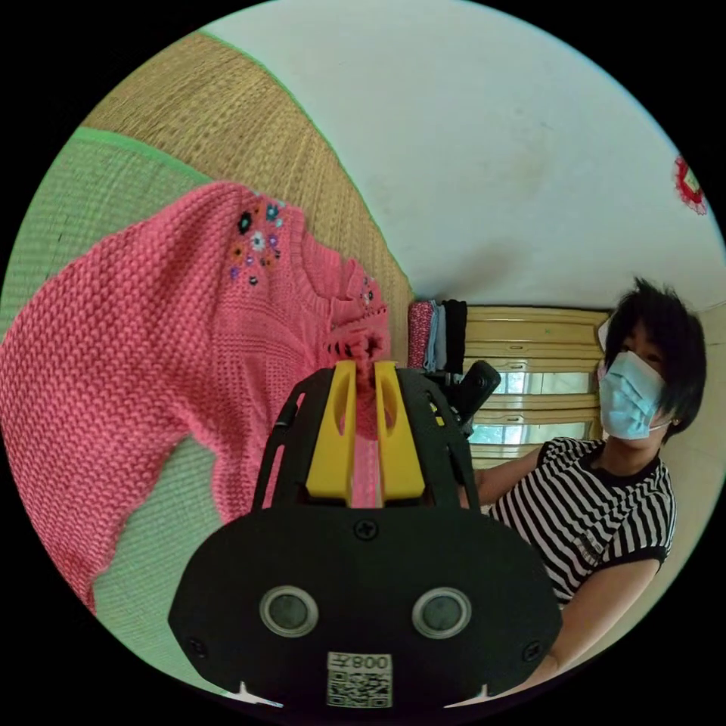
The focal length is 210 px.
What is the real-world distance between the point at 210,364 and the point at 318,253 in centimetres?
27.0

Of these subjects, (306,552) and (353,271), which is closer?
(306,552)

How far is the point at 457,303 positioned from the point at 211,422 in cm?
134.2

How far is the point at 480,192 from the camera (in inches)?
17.82

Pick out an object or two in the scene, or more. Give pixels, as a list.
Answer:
- woven straw mat (228, 122)
- pale wall (499, 150)
- green mat (76, 212)
- yellow cabinet (529, 355)

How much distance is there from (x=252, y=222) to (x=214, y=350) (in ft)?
0.500

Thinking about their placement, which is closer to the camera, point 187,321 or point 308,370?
point 187,321

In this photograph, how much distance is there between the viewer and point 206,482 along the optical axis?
0.551 ft

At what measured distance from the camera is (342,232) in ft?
1.425

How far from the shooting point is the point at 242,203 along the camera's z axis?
15.5 centimetres

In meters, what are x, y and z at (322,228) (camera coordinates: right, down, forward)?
(-0.089, -0.281, 0.360)

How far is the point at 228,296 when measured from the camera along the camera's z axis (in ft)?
0.614

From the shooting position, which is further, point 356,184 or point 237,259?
point 356,184

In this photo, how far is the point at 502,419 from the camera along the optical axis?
1.556 metres

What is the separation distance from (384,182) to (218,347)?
2.024 feet

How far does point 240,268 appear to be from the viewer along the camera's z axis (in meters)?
0.192

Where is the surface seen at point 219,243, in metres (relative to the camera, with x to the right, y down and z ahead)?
(-0.141, -0.121, 0.151)

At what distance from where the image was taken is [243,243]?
18.6 centimetres
